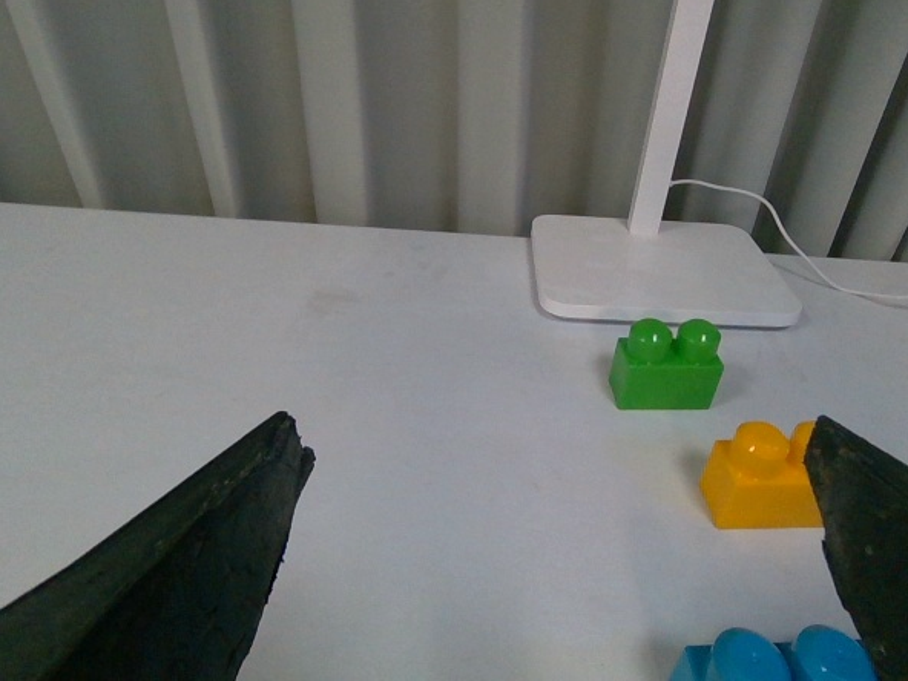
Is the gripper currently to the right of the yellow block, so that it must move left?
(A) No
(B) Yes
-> (A)
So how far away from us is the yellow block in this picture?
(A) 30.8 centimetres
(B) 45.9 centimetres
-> (A)
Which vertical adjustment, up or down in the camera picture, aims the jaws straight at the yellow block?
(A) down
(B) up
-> (A)
